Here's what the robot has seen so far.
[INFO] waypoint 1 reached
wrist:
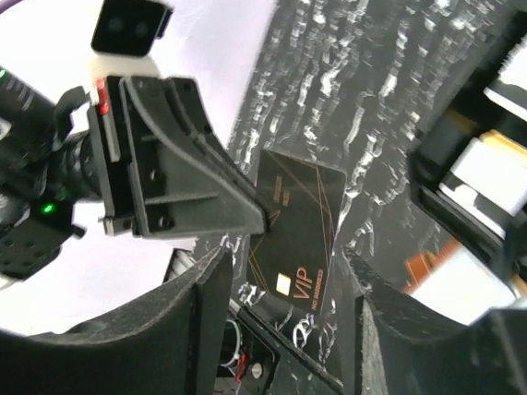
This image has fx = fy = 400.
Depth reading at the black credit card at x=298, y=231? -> 8.5 inches
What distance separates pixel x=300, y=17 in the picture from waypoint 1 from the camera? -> 27.9 inches
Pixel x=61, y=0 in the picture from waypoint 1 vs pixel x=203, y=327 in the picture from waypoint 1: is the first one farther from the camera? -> yes
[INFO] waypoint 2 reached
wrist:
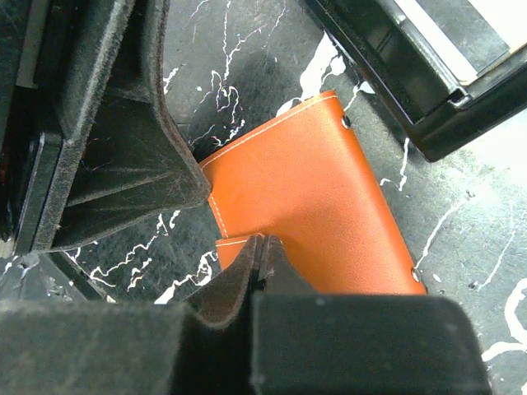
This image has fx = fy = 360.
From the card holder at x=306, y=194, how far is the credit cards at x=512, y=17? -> 3.9 inches
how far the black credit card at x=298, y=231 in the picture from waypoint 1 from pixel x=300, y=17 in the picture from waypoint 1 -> 23.6 inches
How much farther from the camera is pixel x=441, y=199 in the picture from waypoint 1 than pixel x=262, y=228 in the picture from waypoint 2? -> 6.8 inches
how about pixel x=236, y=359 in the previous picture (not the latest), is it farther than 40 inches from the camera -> no
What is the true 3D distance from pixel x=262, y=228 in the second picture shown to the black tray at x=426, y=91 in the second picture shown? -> 3.5 inches
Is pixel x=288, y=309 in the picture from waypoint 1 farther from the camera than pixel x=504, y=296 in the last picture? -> yes
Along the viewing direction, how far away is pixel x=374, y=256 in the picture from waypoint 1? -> 17.0 inches
